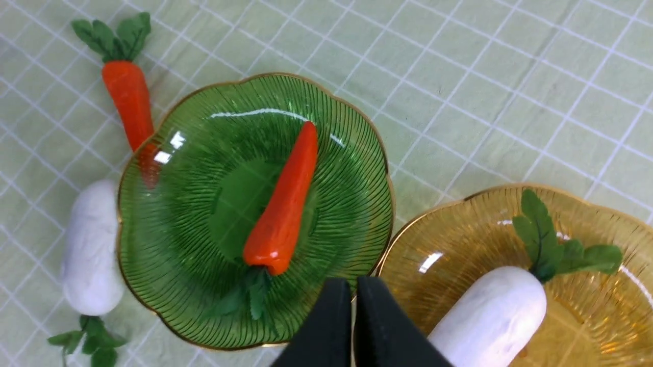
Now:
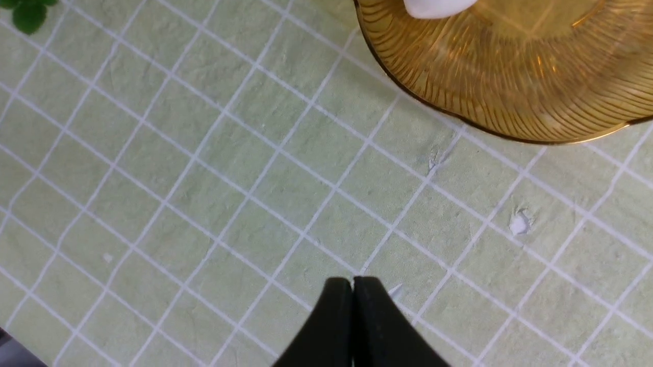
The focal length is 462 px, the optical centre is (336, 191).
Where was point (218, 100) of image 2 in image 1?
out of view
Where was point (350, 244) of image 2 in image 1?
out of view
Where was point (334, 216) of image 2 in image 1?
out of view
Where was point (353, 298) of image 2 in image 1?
on the gripper
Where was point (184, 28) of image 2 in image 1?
out of view
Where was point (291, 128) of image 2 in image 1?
out of view
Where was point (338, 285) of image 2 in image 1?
on the gripper
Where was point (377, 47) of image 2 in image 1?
out of view
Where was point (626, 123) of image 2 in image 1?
out of view
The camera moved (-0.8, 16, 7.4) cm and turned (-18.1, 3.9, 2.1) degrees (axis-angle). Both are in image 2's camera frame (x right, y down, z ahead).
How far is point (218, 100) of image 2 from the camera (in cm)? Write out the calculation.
In image 1: out of view, so can't triangulate
Depth ≈ 33.1 cm
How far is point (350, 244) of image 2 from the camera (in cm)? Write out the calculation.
In image 1: out of view, so can't triangulate
Depth ≈ 32.0 cm
